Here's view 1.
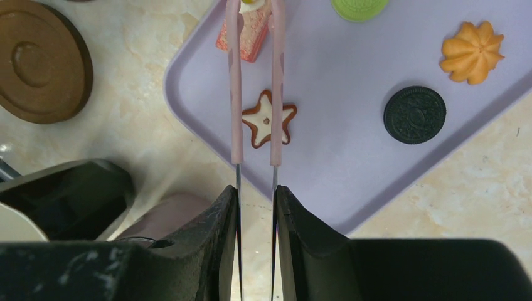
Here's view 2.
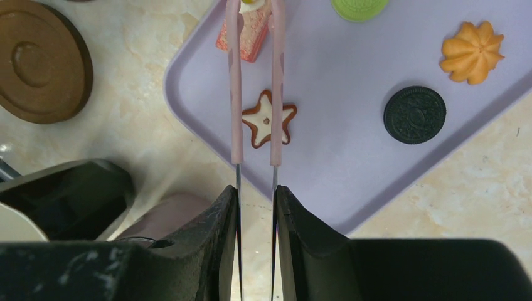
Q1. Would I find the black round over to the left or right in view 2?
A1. right

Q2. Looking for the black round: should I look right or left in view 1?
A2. right

